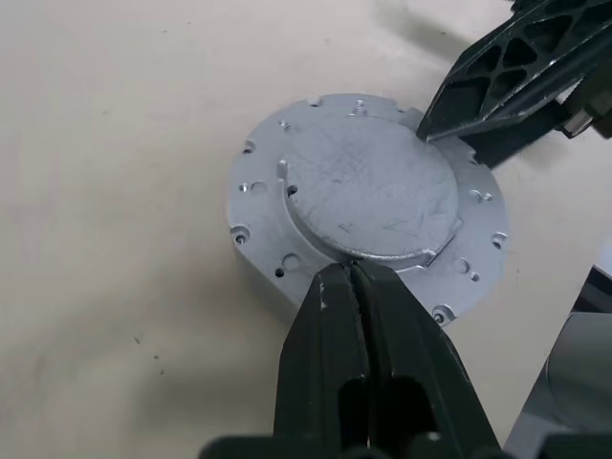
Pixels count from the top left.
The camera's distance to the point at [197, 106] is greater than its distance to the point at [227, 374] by fifty-five millimetres.
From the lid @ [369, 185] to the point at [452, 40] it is one hundred ninety-one millimetres.
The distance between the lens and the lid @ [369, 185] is one hundred twenty millimetres.
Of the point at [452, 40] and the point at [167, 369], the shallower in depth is the point at [167, 369].
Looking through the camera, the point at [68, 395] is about one hundred twelve millimetres away.
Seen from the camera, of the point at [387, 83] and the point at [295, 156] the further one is the point at [387, 83].
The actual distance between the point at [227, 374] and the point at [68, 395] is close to forty-seven millimetres.
